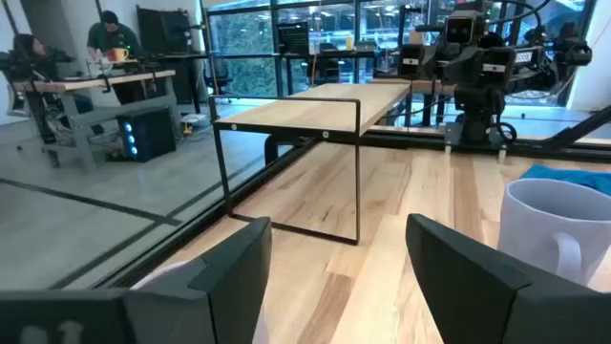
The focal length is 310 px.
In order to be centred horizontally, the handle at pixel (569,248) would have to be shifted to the left.
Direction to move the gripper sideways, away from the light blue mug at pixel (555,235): left.
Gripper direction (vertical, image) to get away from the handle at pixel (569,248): up.
